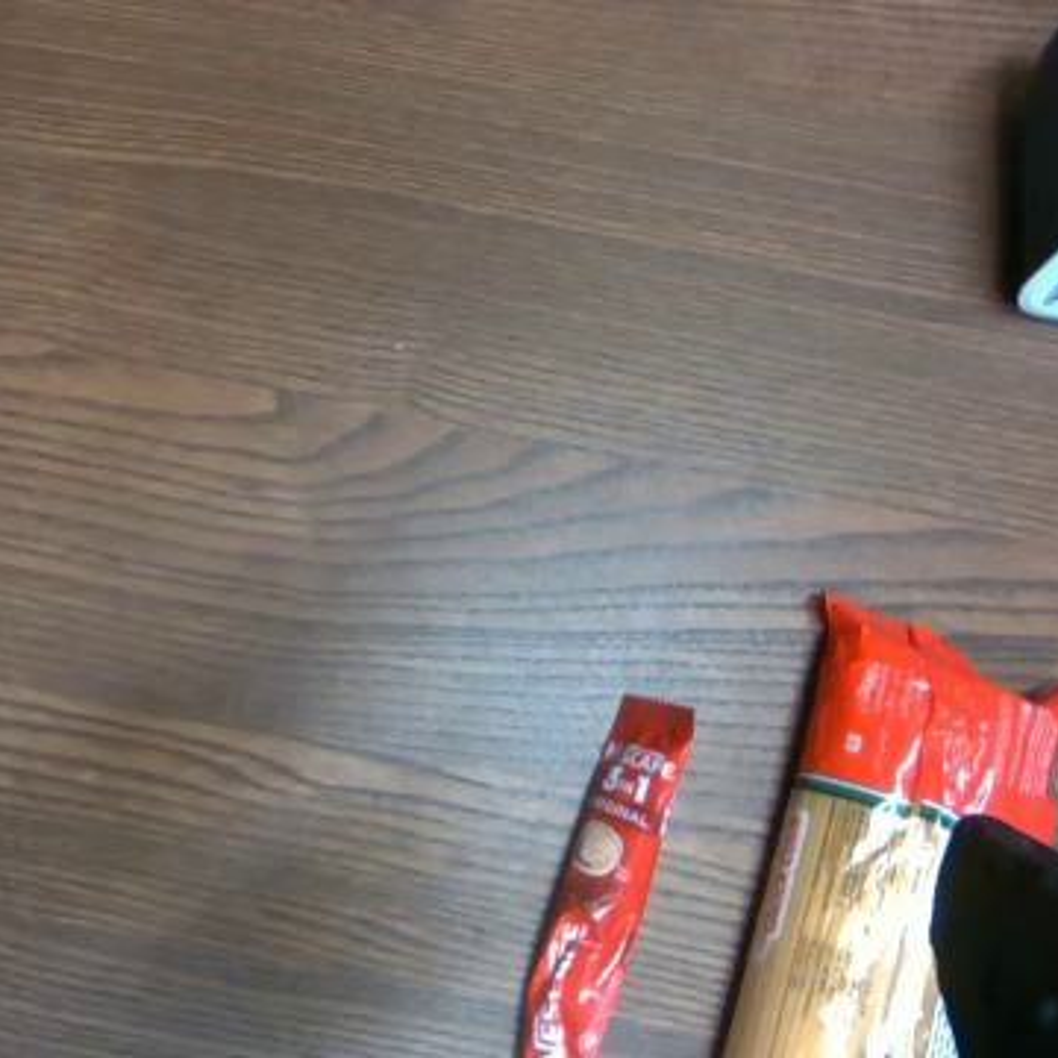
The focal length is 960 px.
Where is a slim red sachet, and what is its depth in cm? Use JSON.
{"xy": [574, 985], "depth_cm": 30.5}
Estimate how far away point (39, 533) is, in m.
0.338
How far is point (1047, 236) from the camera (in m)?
0.356
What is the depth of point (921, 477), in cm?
36.1
